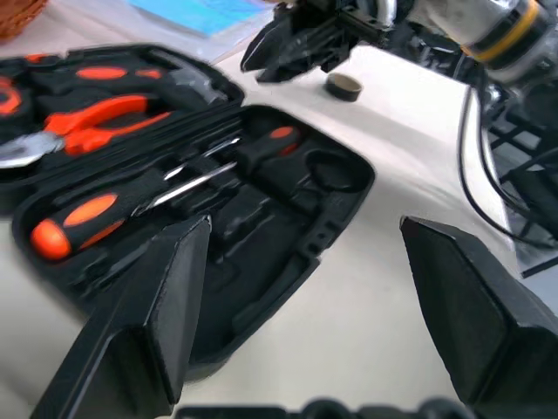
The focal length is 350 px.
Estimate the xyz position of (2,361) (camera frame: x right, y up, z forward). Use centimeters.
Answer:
(-11.5, -6.3, 14.2)

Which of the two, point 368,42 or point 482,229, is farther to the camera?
point 482,229

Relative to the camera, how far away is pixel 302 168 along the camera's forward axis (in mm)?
270

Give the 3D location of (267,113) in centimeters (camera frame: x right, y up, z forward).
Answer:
(-1.1, 8.8, 31.2)

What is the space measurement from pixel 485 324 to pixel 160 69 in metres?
0.332

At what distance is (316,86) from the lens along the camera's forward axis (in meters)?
0.446

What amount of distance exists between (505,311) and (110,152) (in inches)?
8.51

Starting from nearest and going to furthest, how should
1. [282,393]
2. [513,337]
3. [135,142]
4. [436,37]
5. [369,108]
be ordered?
[513,337]
[282,393]
[135,142]
[436,37]
[369,108]

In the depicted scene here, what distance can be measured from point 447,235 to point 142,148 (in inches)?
7.85

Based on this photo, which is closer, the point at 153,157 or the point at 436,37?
the point at 153,157

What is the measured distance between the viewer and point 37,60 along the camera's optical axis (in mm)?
262

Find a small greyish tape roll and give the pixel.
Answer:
(343, 86)

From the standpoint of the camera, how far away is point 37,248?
0.551ft

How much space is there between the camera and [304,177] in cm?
26.4

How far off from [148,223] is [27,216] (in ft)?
0.193

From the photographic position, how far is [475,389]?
6.7 cm

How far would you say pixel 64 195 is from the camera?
0.187 m

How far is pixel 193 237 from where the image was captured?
0.281 feet
